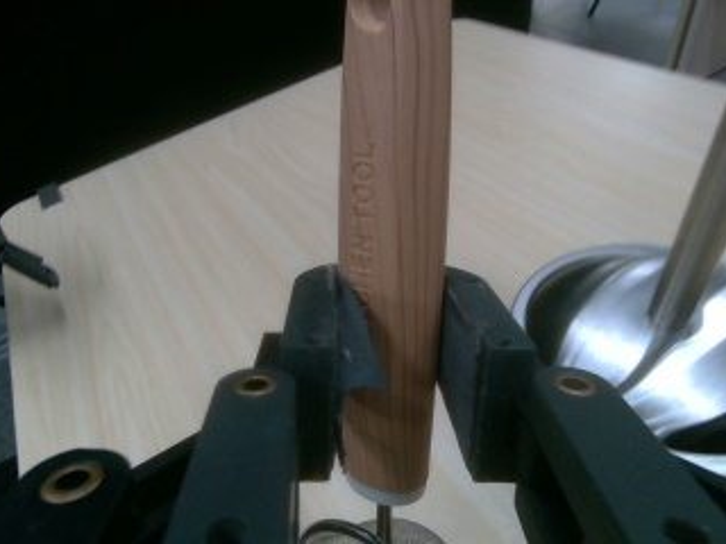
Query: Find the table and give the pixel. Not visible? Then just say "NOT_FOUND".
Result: (189, 214)
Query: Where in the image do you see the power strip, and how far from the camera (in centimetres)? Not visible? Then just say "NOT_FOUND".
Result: NOT_FOUND
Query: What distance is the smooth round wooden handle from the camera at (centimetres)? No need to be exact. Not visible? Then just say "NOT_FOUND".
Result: ~9 cm
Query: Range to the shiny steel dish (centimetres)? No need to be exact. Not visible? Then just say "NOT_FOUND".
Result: ~28 cm
